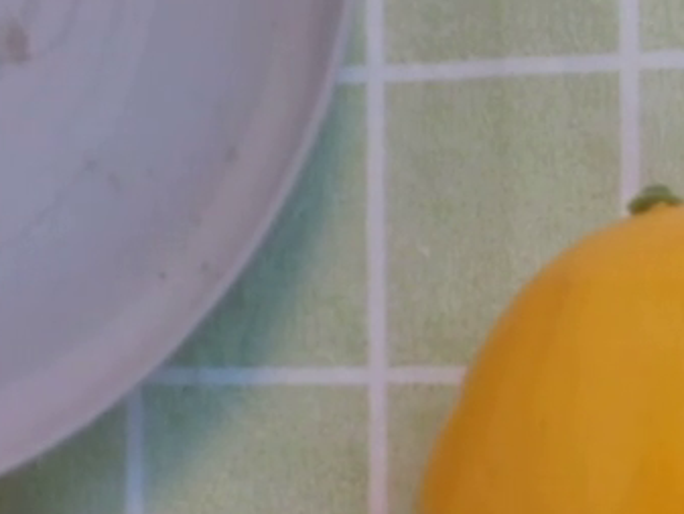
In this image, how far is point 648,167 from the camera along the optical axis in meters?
0.196

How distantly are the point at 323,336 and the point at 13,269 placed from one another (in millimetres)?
53

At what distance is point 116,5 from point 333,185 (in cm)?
4.9

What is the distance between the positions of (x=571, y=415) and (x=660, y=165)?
7.0 cm

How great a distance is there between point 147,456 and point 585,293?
0.088 m

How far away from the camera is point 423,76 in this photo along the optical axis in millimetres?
204

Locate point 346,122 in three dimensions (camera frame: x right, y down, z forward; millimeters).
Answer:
(1, -22, 205)

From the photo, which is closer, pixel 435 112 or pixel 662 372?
pixel 662 372

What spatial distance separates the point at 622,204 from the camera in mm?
196

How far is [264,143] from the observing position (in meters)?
0.199

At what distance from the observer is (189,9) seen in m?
0.213

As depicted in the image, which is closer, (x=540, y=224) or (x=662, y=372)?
(x=662, y=372)

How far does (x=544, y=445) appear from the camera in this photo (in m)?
0.139

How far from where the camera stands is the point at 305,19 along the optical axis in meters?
0.206

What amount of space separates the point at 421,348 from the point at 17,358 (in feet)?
0.214

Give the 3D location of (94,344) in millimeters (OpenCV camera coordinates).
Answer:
(-39, 14, 195)

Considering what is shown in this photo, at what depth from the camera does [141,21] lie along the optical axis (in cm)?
21.4

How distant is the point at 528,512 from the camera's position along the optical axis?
0.137 meters

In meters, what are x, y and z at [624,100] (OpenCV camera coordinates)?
(0.045, -0.025, 0.198)

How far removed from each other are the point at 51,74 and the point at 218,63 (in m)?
0.029
